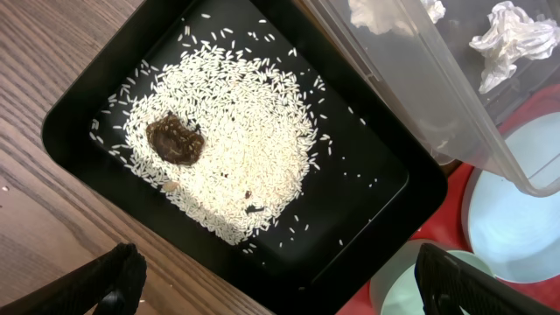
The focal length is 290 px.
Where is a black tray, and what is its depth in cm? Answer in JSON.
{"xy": [313, 271], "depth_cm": 28.5}
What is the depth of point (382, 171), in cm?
27.2
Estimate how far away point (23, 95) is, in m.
0.210
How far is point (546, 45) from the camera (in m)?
0.238
